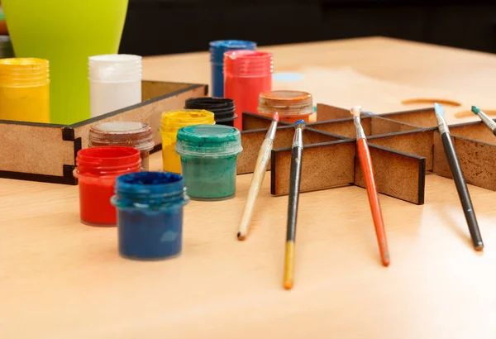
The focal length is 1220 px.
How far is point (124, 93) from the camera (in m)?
0.812
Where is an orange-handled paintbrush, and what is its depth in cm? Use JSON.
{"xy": [369, 183], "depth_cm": 65.5}
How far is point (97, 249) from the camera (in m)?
0.610
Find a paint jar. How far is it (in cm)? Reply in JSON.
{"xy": [150, 214], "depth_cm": 59.1}
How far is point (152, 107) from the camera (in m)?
0.812
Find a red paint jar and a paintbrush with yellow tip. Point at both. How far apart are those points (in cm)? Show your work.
Red paint jar: at (246, 79), depth ≈ 87.0 cm
Paintbrush with yellow tip: at (293, 201), depth ≈ 63.4 cm
Gap across the image ≈ 8.4 cm
Depth gap = 87.0 - 63.4 = 23.6 cm
Straight-line distance = √(gap across the image² + depth gap²) = √(8.4² + 23.6²) = 25.1 cm
